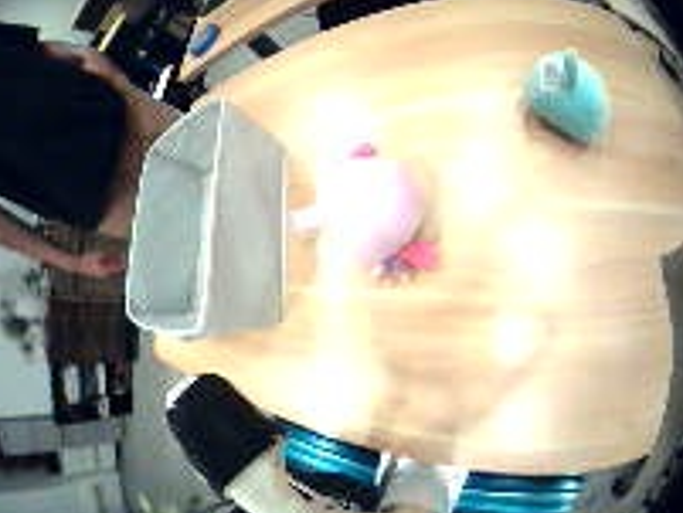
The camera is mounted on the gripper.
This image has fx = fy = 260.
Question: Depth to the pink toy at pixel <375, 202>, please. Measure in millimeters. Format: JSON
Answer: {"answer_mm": 270}

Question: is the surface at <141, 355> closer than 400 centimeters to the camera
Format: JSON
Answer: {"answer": true}

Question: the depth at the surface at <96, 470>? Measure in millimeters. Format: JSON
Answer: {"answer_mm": 1357}

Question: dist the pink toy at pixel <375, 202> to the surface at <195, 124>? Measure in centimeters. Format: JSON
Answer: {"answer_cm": 32.7}

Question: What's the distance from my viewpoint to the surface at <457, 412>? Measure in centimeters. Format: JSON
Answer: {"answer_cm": 28.0}

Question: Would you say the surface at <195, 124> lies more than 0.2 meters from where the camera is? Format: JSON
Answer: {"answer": true}

